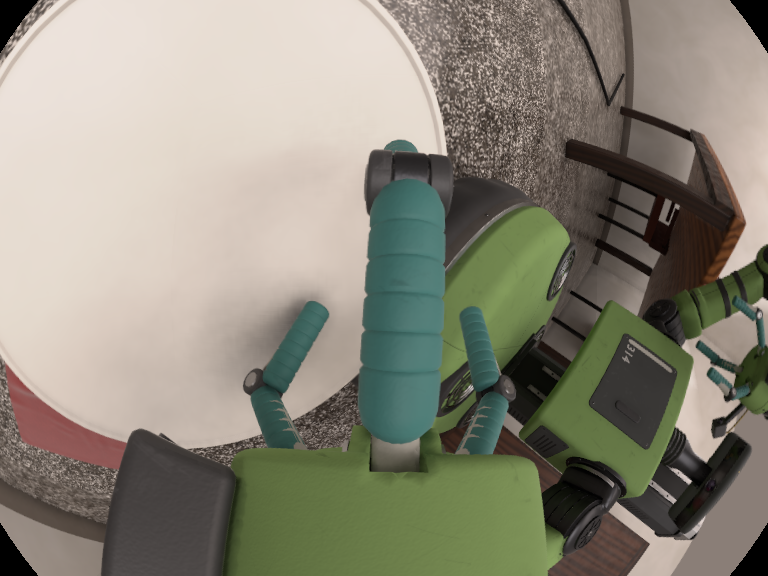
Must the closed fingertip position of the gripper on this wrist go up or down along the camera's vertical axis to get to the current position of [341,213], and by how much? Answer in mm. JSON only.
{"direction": "up", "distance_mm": 29}

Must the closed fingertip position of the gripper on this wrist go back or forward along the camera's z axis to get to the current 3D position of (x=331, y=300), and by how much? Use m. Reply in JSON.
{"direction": "forward", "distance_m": 0.022}

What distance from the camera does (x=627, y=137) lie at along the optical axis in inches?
56.67

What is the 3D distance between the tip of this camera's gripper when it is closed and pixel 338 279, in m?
0.03

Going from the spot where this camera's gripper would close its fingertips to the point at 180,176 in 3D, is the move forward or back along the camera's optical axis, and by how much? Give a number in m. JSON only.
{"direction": "back", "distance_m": 0.055}

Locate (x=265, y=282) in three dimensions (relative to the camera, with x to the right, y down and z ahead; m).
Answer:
(-0.057, -0.003, 0.121)

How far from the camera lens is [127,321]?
8.2 cm

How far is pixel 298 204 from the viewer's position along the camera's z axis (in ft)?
0.37

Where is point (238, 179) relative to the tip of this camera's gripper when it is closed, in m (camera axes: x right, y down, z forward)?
(-0.061, -0.035, -0.040)

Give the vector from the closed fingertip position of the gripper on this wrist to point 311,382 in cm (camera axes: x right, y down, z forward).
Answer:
(-5.4, 7.4, 4.6)

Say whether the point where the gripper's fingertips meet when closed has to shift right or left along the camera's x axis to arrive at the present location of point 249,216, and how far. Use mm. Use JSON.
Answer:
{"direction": "left", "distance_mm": 60}

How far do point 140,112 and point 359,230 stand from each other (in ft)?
0.39

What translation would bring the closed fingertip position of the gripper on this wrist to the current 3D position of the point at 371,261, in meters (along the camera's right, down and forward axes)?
(-0.005, 0.004, -0.086)

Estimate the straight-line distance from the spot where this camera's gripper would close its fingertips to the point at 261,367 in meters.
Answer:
0.09

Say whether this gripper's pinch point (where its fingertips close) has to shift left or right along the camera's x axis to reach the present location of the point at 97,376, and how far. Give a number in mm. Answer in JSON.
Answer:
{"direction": "left", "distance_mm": 148}

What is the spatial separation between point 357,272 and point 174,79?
13.3 centimetres

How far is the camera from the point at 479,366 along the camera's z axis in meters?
0.12

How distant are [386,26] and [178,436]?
262mm

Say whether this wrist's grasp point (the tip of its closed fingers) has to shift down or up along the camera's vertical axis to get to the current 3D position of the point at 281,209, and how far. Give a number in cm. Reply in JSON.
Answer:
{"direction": "up", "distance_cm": 2.6}

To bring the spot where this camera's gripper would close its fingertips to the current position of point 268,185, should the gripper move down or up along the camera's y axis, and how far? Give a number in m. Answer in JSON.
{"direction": "up", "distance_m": 0.034}
